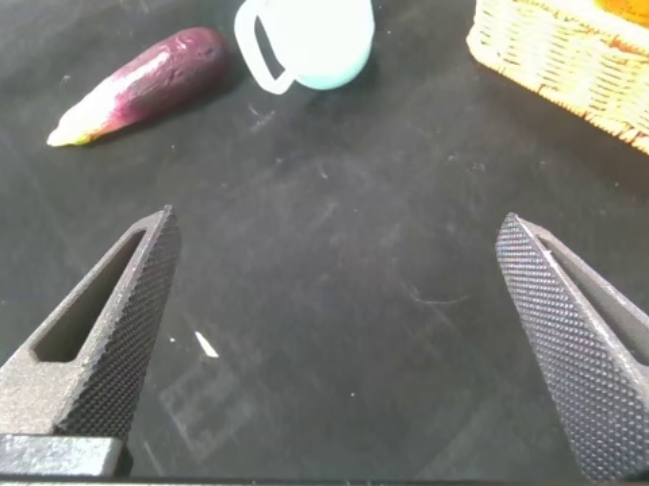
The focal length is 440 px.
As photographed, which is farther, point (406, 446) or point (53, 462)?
point (406, 446)

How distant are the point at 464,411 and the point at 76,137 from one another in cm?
34.5

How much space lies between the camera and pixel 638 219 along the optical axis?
24.8cm

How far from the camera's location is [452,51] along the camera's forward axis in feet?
1.040

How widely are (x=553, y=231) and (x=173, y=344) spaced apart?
23.7 centimetres

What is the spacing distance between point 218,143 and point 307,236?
11.0 centimetres

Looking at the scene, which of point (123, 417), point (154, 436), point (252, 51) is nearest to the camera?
point (123, 417)

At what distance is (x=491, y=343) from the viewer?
238 mm

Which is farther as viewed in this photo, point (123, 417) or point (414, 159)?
point (414, 159)

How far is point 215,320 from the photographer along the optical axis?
0.896 feet

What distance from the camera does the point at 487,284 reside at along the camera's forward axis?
9.86 inches

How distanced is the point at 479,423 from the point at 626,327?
0.511ft

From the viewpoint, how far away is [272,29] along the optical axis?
27.5 centimetres

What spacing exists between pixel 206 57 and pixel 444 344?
265mm

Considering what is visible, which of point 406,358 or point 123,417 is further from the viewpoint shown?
point 406,358

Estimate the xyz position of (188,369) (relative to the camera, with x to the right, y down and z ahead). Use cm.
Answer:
(-8.3, 7.7, 26.4)

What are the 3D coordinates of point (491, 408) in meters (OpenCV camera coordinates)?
(0.085, 0.084, 0.226)

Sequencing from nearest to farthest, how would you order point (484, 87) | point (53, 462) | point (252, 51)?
point (53, 462) < point (252, 51) < point (484, 87)

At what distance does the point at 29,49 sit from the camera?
1.414 feet

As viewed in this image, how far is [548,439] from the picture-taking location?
8.52 inches

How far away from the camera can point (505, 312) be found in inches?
9.58

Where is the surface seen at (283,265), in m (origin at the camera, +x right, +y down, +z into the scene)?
(-0.026, 0.014, 0.279)

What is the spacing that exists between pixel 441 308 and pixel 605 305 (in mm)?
159
